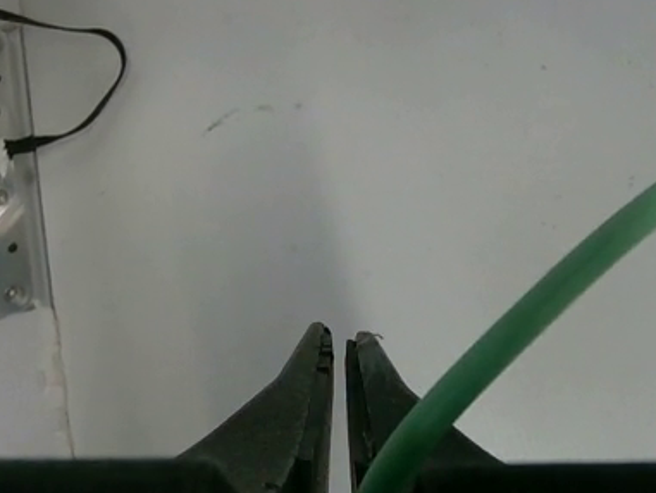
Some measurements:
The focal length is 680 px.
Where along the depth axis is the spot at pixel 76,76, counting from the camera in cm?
44.5

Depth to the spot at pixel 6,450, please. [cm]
37.0

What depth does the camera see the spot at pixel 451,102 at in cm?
41.0

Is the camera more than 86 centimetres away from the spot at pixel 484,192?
no

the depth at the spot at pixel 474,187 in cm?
39.2

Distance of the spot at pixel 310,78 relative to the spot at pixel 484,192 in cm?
13.1

